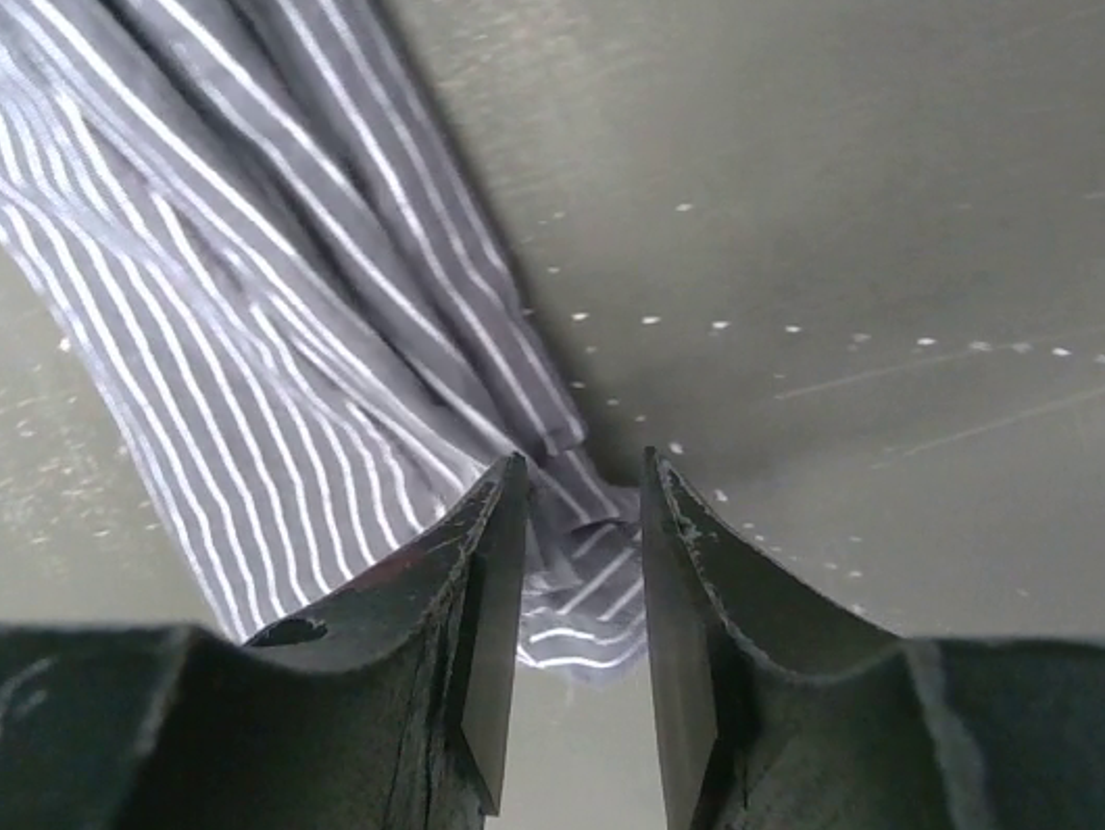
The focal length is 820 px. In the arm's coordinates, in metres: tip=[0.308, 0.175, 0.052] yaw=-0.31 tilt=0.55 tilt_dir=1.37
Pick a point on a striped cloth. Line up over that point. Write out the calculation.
Striped cloth: pixel (194, 136)
Going straight down, the gripper lands at: (598, 396)
Error right in the image ≈ -0.070 m
Error up in the image ≈ 0.057 m
Image right, in the arm's axes = (cos(yaw), sin(yaw)) = (cos(-0.31), sin(-0.31)) = (0.952, -0.305)
Image up, in the arm's axes = (-sin(yaw), cos(yaw)) = (0.305, 0.952)
Move = error right × image right + error up × image up = -0.070 × (0.952, -0.305) + 0.057 × (0.305, 0.952) = (-0.049, 0.076) m
Goal = tip + move = (0.308, 0.175) + (-0.049, 0.076) = (0.259, 0.251) m
Length of the move = √((-0.049)² + 0.076²) = 0.090 m
Lined up already (within 0.02 m)? 0.090 ≥ 0.02, so no
